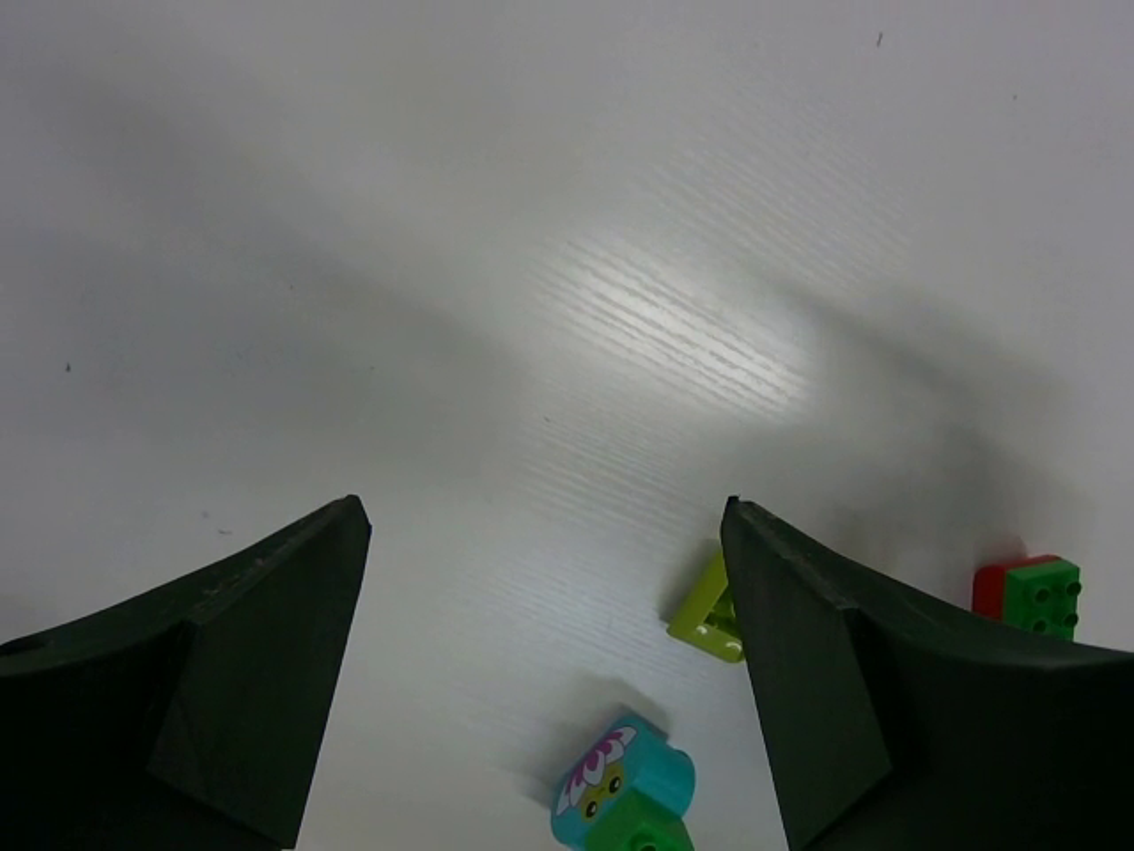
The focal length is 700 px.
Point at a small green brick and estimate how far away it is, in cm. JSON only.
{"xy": [1040, 594], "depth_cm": 31.1}
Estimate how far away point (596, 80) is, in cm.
25.0
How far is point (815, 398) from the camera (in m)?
0.30
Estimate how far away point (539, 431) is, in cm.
27.9
